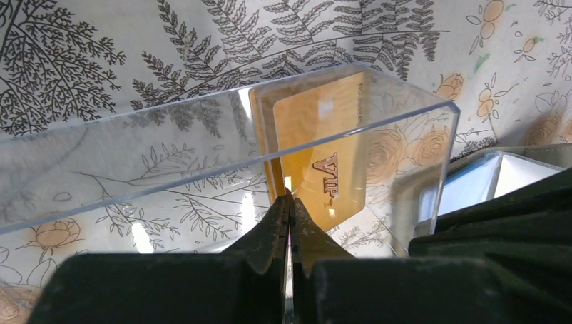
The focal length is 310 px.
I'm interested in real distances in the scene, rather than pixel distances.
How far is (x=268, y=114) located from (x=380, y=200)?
0.11 metres

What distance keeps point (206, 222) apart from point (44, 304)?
14.0 cm

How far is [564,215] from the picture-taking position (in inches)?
3.64

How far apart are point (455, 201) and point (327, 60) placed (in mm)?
147

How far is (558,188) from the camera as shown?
0.10 metres

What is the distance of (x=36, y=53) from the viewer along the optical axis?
0.11 m

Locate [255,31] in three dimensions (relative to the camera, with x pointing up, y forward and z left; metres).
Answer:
(0.054, 0.129, 0.013)

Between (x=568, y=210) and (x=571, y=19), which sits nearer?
(x=568, y=210)

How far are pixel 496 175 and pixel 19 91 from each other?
0.28 m

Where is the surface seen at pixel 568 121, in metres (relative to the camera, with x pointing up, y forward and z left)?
(0.032, 0.234, -0.222)

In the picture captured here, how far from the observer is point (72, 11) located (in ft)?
0.35

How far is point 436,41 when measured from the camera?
0.16 meters

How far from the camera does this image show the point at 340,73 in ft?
0.48

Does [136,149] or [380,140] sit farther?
[380,140]

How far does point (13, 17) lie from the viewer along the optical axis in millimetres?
103

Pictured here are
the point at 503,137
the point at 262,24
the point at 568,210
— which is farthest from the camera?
the point at 503,137

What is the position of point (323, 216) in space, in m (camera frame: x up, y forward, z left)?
(-0.030, 0.168, -0.021)

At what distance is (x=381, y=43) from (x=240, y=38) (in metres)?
0.07

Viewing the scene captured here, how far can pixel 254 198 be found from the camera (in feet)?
0.56

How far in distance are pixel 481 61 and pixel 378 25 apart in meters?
0.08

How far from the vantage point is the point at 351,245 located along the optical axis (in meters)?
0.22

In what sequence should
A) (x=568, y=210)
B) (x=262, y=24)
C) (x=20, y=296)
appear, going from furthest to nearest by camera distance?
(x=20, y=296) > (x=262, y=24) > (x=568, y=210)

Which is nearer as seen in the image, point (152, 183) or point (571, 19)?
point (152, 183)
